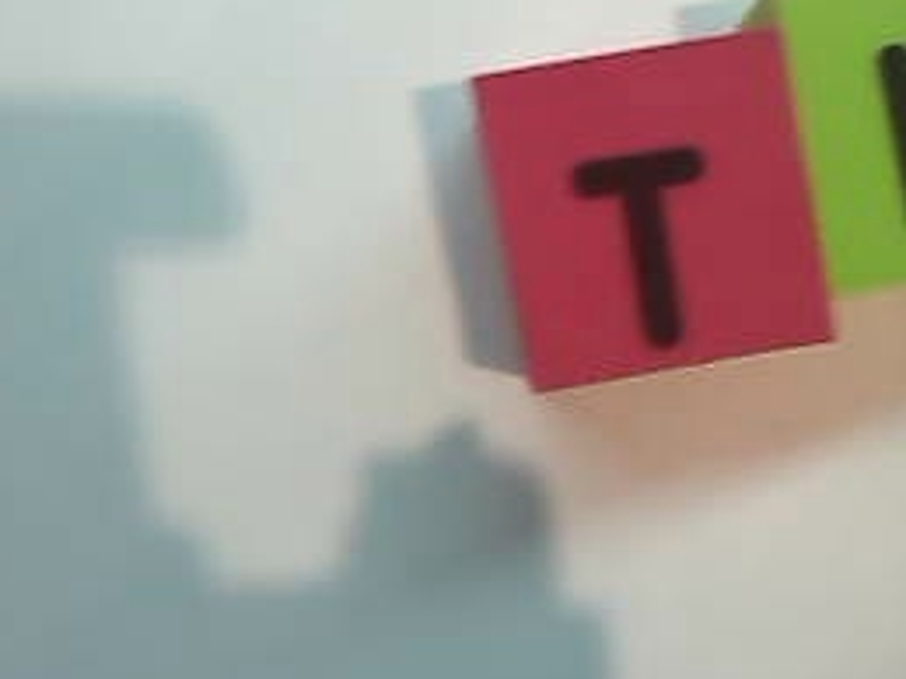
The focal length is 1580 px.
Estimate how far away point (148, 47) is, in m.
0.29
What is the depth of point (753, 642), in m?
0.29
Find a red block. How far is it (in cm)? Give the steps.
Pixel: (648, 173)
Opposite edges: (625, 54), (680, 364)
Span in the image = sqrt((680 - 625)^2 + (364 - 54)^2) = 315 px
True span: about 4.8 cm
Distance = focal length * true span / span in the image = 1580 * 4.8 / 315 = 24.1 cm
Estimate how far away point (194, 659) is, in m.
0.29
